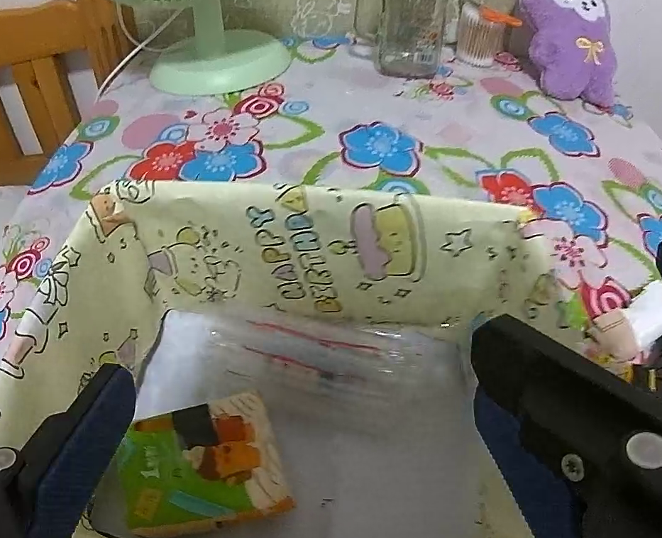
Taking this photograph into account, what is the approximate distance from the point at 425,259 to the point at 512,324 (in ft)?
0.37

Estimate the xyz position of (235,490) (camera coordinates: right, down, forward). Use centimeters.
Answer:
(-3.8, 9.2, 16.0)

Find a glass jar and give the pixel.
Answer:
(411, 20)

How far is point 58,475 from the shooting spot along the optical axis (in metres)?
0.07

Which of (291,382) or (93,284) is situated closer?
(93,284)

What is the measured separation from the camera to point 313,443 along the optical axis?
20.0 centimetres

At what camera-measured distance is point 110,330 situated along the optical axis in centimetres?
18.1

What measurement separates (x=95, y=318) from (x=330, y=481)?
0.426 ft

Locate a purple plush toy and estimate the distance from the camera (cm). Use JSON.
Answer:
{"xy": [575, 27], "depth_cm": 42.8}

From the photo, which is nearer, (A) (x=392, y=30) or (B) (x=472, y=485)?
(B) (x=472, y=485)

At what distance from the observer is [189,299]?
228 mm

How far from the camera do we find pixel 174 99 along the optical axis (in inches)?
17.17

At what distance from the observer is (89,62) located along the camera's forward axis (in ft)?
1.81

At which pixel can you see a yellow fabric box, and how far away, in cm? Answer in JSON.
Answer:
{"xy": [340, 247], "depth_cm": 19.4}

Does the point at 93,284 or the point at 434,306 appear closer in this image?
the point at 93,284

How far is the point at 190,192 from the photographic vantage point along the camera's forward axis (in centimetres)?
17.8

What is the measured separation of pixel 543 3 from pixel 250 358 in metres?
0.55

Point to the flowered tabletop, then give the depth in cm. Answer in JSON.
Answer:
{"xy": [440, 147], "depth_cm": 38.0}

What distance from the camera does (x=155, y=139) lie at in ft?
1.25

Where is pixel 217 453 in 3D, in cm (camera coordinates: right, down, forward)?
(-4.7, 7.9, 16.9)

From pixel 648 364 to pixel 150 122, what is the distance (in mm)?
483
